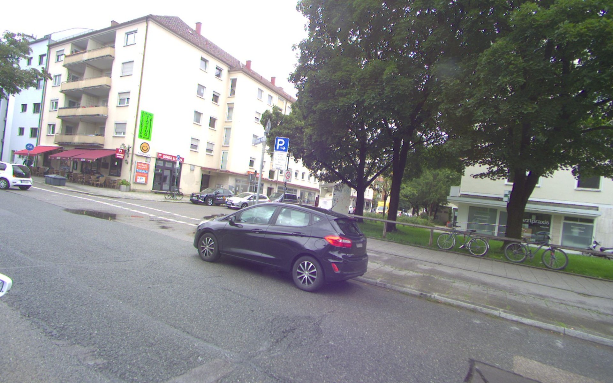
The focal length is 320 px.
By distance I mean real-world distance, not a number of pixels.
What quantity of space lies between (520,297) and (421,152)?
1761 cm

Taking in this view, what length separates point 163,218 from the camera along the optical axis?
45.1 feet

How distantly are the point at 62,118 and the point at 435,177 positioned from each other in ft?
142

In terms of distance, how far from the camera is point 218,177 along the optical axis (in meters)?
36.2

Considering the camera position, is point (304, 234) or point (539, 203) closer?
point (304, 234)

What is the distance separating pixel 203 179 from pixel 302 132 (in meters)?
20.2

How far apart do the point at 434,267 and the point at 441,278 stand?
1.11 m

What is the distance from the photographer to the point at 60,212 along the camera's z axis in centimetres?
1158

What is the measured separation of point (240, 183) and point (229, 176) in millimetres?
2064

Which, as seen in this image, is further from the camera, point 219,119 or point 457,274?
point 219,119

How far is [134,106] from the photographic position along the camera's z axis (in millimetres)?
28092

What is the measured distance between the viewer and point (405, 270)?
827cm

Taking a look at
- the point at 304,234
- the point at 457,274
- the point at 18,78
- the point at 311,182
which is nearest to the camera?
the point at 304,234

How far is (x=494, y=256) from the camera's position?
1152 cm

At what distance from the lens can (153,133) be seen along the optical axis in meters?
29.0

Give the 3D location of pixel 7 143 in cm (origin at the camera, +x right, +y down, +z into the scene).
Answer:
(-4064, -736, 4268)

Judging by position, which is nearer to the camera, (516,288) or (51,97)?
(516,288)

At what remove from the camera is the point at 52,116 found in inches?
1415

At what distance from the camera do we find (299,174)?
49.1 meters

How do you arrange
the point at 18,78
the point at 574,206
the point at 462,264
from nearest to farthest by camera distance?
the point at 462,264
the point at 574,206
the point at 18,78

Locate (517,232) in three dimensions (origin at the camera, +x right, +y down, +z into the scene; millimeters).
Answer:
(8248, 1235, 12409)

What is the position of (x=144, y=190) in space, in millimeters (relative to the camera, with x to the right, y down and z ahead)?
(-14928, -814, 28751)

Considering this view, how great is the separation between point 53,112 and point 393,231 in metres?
40.4
